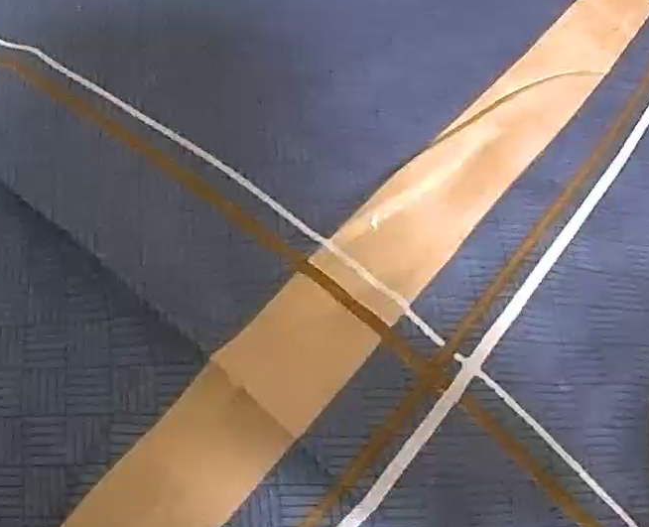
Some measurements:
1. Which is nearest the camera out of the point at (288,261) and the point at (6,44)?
The point at (288,261)
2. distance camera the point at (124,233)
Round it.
14 centimetres
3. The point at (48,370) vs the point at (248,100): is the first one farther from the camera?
No
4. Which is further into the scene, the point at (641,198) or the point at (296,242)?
The point at (641,198)
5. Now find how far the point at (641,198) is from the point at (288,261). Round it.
11 centimetres
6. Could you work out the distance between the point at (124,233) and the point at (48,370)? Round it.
4 centimetres
